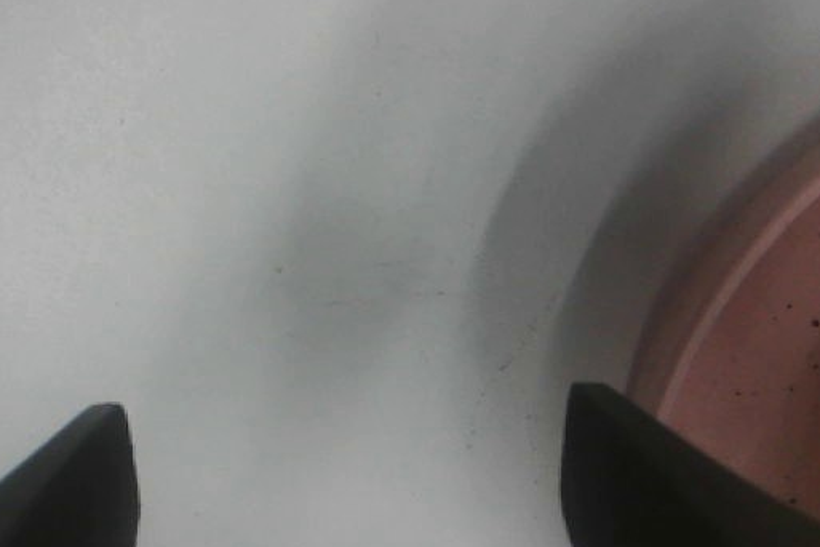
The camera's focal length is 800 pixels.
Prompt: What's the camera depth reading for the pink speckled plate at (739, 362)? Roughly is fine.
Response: 7 inches.

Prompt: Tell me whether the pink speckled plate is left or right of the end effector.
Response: Right.

